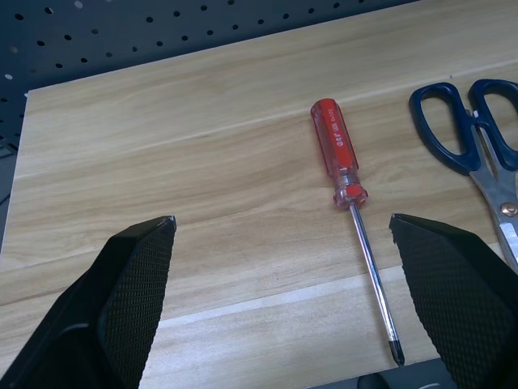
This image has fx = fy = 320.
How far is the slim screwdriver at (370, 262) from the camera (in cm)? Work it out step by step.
Actual size ≈ 18.5 cm
Opposite edges: (321, 99), (401, 365)
Size in the image = √((401 - 321)² + (365 - 99)²) = 278 px
Distance from the camera = focal length · actual size / size in the image = 320 · 18.5 / 278 = 21.3 cm
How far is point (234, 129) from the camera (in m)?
0.268
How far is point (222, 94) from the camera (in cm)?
28.6
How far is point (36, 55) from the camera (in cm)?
30.1
